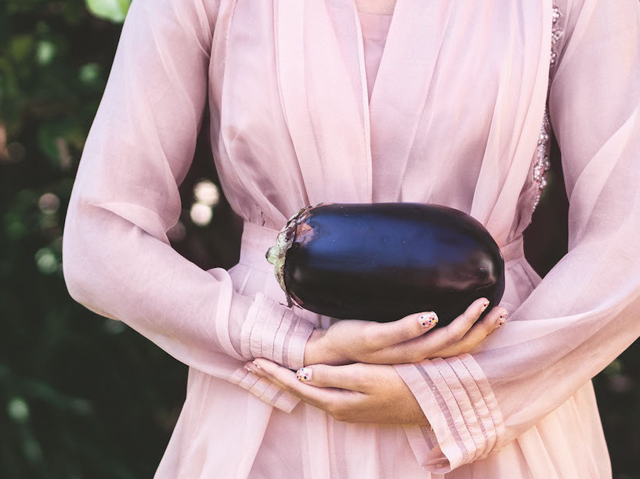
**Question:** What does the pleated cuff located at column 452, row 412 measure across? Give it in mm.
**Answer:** 82

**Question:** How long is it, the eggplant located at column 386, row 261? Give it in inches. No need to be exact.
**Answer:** 8

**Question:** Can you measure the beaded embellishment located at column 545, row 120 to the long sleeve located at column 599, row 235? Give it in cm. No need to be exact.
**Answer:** 13

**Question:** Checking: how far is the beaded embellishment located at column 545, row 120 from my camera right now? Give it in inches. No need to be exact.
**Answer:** 56

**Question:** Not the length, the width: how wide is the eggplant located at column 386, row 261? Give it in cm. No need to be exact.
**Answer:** 10

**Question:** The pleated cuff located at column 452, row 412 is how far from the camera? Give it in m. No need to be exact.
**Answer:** 1.33

